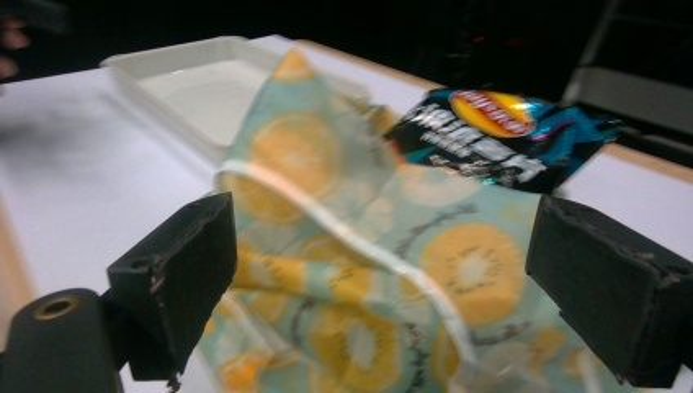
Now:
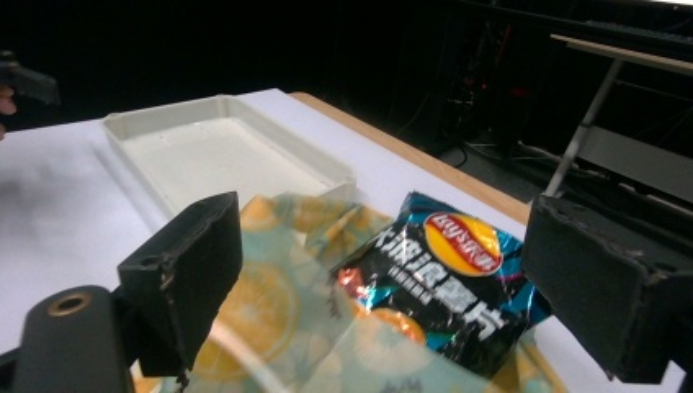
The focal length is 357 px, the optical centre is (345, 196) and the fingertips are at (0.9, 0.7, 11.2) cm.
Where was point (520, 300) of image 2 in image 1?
[557, 150]
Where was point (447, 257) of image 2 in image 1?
[479, 122]
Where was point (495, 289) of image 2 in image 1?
[530, 145]
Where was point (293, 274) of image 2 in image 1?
[335, 123]
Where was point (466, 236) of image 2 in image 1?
[496, 106]
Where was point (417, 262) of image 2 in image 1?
[450, 126]
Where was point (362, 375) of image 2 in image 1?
[413, 210]
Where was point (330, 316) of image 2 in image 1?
[375, 165]
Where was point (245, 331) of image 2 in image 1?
[295, 175]
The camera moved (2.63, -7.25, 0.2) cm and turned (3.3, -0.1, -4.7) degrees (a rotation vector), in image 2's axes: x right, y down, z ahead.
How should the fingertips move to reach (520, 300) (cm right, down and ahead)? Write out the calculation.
In image 1: (557, 150)
Lens distortion: small
Without the rotation = (557, 150) rotated by (-3.3, 0.1, 4.7) degrees = (559, 188)
Disparity in y = 188 - 300 = -112 px
Pixels from centre = 188 - 196 = -8 px
Depth = (focal length * move down - pixels from centre * move ahead) / disparity = (357 * (-7.25) - (-8) * 0.2) / (-112) = (-2588.25 - (-1.6)) / (-112) = -2586.65 / (-112) = 23.1 cm
Right of the camera = (x - centre x) * depth / focal length = (520 - 345) * 23.1 / 357 = 11.3 cm
Down from the camera = (y - centre y) * depth / focal length = (300 - 196) * 23.1 / 357 = 6.7 cm
Offset = (right, down, depth) - fingertips = (11.3, 6.7, 23.1) - (0.9, 0.7, 11.2) = (10.4, 6.0, 11.9) cm
Between the fingers? no
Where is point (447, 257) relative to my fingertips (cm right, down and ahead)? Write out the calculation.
In image 1: (479, 122)
Lens distortion: small
Without the rotation = (479, 122) rotated by (-3.3, 0.1, 4.7) degrees = (483, 154)
Disparity in y = 154 - 257 = -103 px
Pixels from centre = 154 - 196 = -42 px
Depth = (focal length * move down - pixels from centre * move ahead) / disparity = (357 * (-7.25) - (-42) * 0.2) / (-103) = (-2588.25 - (-8.4)) / (-103) = -2579.85 / (-103) = 25.0 cm
Right of the camera = (x - centre x) * depth / focal length = (447 - 345) * 25.0 / 357 = 7.1 cm
Down from the camera = (y - centre y) * depth / focal length = (257 - 196) * 25.0 / 357 = 4.3 cm
Offset = (right, down, depth) - fingertips = (7.1, 4.3, 25.0) - (0.9, 0.7, 11.2) = (6.2, 3.6, 13.8) cm
Between the fingers? no
